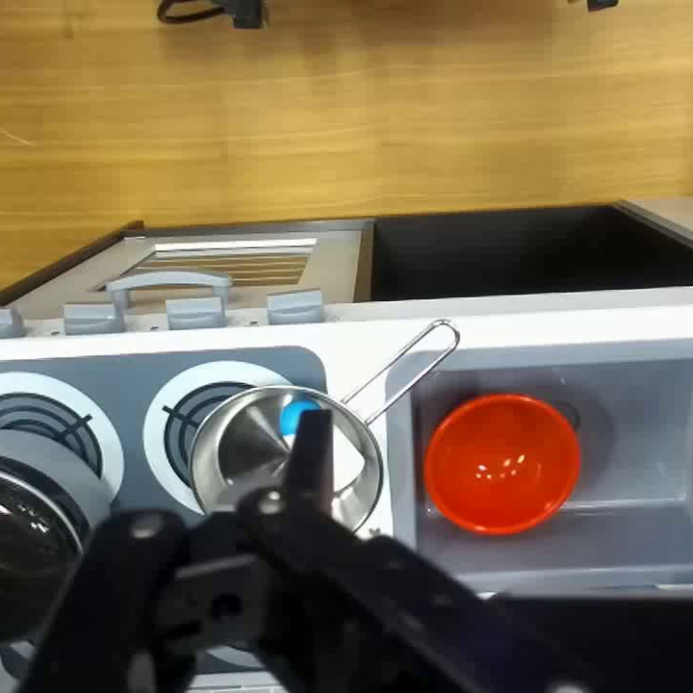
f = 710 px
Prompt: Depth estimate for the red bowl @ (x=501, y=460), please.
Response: 51.7 centimeters.

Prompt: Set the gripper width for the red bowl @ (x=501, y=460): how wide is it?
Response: 10.7 centimeters.

